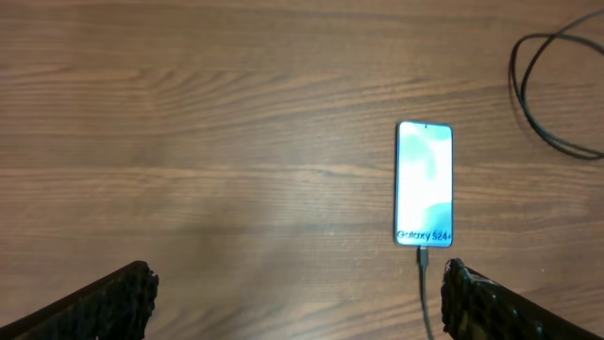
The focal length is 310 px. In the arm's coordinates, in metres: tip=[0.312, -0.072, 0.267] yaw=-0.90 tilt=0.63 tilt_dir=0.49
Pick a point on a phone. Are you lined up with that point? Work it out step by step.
Phone: pixel (425, 138)
Spot straight below the gripper: (270, 236)
Gap right in the picture: about 0.197 m
Gap up in the picture: about 0.126 m
Picture right, in the arm's axes = (cos(yaw), sin(yaw)) = (cos(-0.90), sin(-0.90)) = (0.622, -0.783)
Picture up, in the arm's axes = (-sin(yaw), cos(yaw)) = (0.783, 0.622)
Move = gap right * picture right + gap up * picture up = 0.197 * (0.622, -0.783) + 0.126 * (0.783, 0.622) = (0.221, -0.076) m
Goal = tip + move = (0.312, -0.072) + (0.221, -0.076) = (0.533, -0.148) m
Length of the move = sqrt(0.221^2 + (-0.076)^2) = 0.234 m
Lined up (within 0.02 m)? 0.234 >= 0.02, so no
